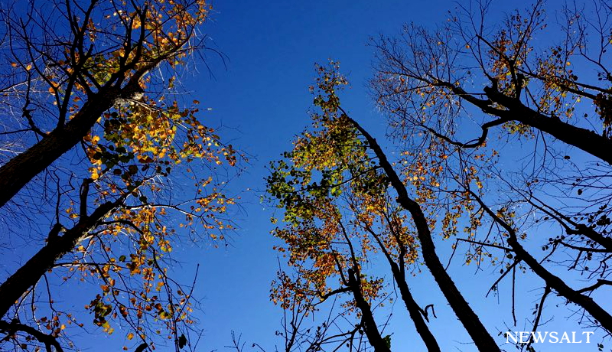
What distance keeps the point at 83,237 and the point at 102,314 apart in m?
1.35

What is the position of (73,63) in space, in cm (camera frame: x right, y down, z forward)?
(-301, -146, 402)

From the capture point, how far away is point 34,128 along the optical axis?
14.8ft

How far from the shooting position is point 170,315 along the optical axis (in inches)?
236

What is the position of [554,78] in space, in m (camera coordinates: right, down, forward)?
(7.26, -2.85, 9.05)

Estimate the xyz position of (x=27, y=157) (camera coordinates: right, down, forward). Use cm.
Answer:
(-418, -28, 465)

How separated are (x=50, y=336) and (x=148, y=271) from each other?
158 inches

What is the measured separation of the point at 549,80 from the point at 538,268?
712 centimetres

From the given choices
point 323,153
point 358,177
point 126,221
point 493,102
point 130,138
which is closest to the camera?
point 126,221

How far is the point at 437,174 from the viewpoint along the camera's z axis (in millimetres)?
9984

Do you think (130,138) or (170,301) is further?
(130,138)

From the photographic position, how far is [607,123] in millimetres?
6445

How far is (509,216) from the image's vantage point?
837cm

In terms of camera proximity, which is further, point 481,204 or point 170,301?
point 481,204

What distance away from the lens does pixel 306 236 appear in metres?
13.0

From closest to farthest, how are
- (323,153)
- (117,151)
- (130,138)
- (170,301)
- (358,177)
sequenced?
(170,301) → (117,151) → (130,138) → (358,177) → (323,153)

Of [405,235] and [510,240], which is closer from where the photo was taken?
[510,240]

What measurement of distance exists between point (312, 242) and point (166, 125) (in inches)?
283

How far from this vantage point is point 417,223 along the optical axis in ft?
22.3

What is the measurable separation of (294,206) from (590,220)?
23.5 ft

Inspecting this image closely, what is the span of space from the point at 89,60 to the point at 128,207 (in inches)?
156

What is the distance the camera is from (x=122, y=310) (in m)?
5.28

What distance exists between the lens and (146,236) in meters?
6.93
